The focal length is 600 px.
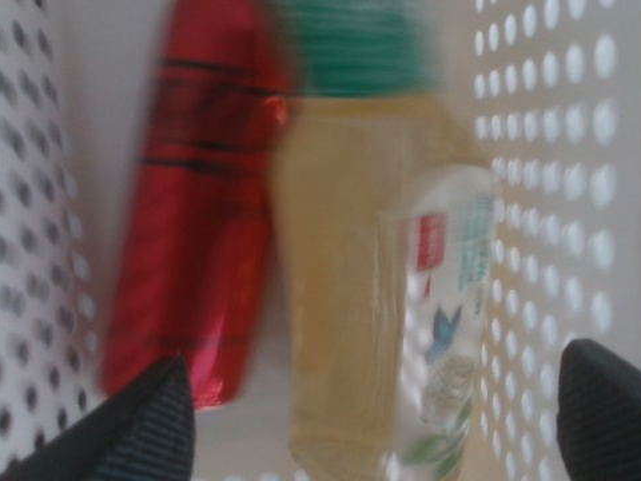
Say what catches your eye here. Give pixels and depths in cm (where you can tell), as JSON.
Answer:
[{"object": "pale-yellow drink bottle", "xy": [367, 279], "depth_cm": 16.6}, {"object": "red cola can", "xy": [194, 213]}]

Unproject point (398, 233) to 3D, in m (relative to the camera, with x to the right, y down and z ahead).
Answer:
(0.021, -0.002, 0.165)

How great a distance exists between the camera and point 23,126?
0.606ft

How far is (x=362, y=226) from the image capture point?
0.17 m

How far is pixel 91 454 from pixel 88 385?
5.42 inches

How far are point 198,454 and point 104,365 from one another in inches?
2.72

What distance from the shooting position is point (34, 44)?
197 mm

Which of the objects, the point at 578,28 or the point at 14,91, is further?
the point at 578,28

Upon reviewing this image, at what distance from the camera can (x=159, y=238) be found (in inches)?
7.32

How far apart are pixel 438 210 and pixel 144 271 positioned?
9.0 cm

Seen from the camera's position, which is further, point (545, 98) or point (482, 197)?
point (545, 98)

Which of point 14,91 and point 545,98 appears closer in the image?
point 14,91

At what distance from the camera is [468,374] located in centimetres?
18.7

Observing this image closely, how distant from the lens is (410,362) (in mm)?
172

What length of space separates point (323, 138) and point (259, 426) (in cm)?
13.3

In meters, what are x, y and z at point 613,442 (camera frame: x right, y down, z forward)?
(0.047, 0.033, 0.095)

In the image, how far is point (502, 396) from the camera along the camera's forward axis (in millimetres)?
254

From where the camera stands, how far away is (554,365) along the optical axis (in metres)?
0.26
